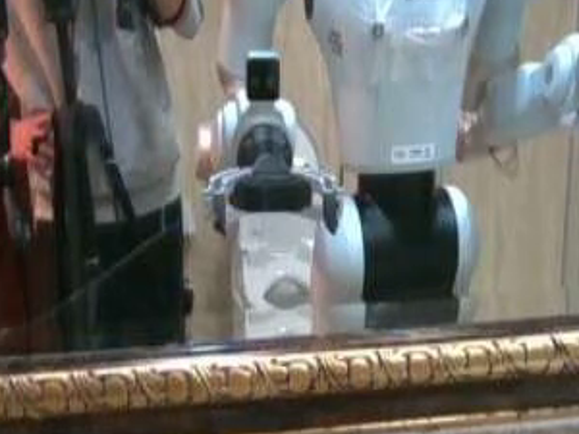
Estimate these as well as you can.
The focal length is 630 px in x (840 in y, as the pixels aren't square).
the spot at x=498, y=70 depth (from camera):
75 centimetres
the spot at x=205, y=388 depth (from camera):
27 centimetres
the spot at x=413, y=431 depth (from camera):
28 centimetres
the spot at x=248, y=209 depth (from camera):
45 centimetres
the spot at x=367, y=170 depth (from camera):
64 centimetres
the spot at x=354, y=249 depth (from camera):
65 centimetres
